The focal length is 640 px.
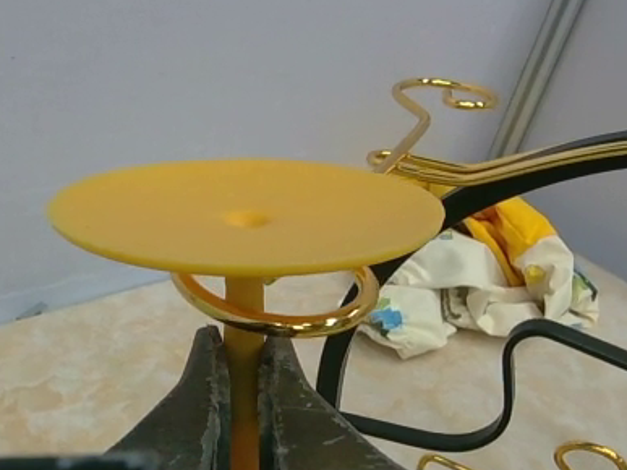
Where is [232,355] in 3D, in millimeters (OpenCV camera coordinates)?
(-16, 24, 124)

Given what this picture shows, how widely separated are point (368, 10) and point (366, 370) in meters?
0.33

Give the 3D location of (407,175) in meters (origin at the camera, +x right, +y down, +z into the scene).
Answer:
(0.033, -0.021, 0.230)

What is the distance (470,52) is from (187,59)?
1.259 ft

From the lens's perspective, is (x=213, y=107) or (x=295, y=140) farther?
(x=295, y=140)

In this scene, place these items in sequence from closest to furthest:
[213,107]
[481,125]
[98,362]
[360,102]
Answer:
[98,362] < [213,107] < [360,102] < [481,125]

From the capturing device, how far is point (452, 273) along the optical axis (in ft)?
1.83

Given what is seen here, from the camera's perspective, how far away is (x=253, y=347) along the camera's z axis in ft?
0.41

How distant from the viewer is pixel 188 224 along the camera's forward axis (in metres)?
0.11

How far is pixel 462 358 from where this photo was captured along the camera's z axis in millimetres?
549

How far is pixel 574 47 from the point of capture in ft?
2.66

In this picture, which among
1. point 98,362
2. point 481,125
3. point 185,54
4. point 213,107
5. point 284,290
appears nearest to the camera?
point 98,362

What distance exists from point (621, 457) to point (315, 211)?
45.3 centimetres

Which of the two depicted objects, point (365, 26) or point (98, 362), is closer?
point (98, 362)

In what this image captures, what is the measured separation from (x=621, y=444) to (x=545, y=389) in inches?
2.64

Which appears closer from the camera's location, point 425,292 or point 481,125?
point 425,292

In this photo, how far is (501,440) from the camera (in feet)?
1.55

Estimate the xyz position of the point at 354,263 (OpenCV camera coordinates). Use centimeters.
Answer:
(0.6, 0.5, 10.1)

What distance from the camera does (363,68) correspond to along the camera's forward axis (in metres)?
0.64

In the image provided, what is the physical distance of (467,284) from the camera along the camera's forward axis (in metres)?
0.54

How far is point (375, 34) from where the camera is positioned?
621mm

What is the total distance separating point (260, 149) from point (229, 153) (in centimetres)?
3.7

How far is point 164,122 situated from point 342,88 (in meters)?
0.20
